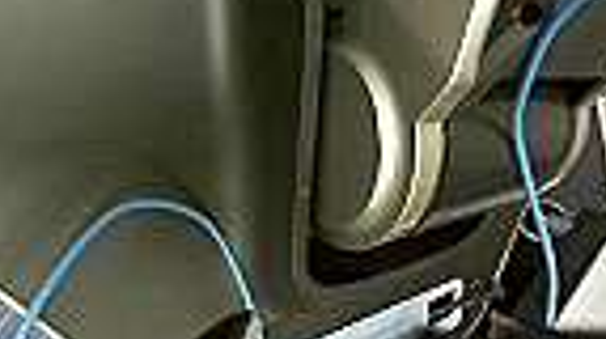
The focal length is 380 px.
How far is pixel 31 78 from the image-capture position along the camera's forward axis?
0.537 feet

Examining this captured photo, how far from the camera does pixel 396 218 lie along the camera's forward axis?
0.593 feet

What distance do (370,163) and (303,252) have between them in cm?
7.5

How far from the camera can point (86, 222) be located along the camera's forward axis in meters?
0.183

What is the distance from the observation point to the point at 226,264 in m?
0.230

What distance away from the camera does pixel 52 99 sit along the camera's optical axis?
16.9 cm

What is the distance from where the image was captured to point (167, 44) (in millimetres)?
192

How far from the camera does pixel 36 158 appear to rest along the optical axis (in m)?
0.168

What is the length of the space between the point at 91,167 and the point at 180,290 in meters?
0.085

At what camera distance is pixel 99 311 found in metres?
0.192

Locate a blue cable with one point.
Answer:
(158, 205)

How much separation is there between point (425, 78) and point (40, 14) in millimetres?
167

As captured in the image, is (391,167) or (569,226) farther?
(569,226)

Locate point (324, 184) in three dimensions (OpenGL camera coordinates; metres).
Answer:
(0.012, -0.008, -0.211)

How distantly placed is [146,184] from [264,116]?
2.83 inches

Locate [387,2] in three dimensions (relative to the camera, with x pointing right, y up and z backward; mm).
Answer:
(38, 75, -173)

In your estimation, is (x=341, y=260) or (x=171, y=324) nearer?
(x=171, y=324)

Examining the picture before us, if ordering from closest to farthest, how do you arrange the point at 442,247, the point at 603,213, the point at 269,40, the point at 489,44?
the point at 489,44 < the point at 269,40 < the point at 442,247 < the point at 603,213
